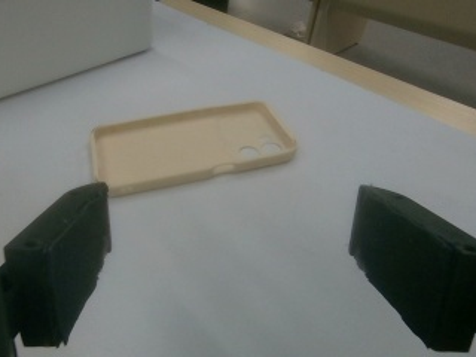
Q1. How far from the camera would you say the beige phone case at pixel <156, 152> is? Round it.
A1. The beige phone case at pixel <156, 152> sits about 28 centimeters away.

